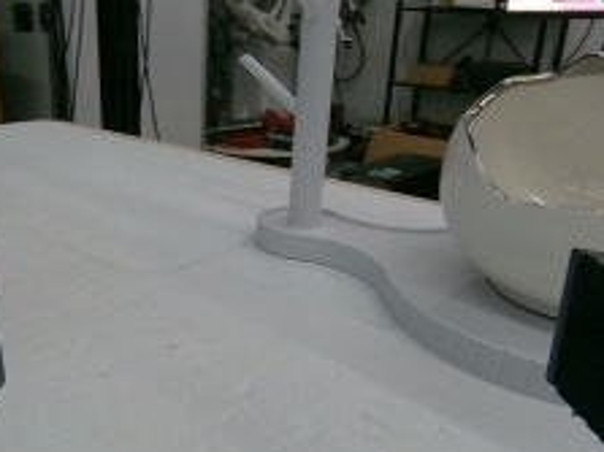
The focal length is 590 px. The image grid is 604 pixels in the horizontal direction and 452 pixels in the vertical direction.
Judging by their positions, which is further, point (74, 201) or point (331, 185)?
point (331, 185)

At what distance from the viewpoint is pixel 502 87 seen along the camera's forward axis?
309 millimetres

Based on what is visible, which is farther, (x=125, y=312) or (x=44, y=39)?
(x=44, y=39)

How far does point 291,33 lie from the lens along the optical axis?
3330 millimetres

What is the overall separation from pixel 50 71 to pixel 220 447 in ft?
8.170

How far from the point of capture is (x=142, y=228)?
14.95 inches

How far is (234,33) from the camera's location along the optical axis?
3348mm

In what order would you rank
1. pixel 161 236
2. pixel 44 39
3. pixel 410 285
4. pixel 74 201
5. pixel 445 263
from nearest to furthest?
pixel 410 285, pixel 445 263, pixel 161 236, pixel 74 201, pixel 44 39

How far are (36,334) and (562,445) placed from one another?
0.210m

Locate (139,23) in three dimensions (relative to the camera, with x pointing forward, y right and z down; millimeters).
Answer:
(1632, -460, -573)

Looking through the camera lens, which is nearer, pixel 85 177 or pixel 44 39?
pixel 85 177

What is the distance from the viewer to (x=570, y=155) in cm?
31.3

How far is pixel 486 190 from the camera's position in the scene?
10.02 inches

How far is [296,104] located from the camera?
35.0cm

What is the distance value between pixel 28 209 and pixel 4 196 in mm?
45

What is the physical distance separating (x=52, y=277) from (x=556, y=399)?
242 mm

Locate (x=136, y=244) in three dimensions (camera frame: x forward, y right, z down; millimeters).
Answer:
(352, -102, 12)

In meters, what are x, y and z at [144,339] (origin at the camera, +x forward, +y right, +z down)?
(0.251, -0.069, 0.050)

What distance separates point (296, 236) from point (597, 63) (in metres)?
0.169

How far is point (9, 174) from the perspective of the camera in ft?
1.592

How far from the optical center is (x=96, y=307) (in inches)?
10.81

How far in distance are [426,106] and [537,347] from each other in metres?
3.330

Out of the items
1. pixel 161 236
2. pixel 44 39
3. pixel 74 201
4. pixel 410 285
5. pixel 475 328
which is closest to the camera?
pixel 475 328
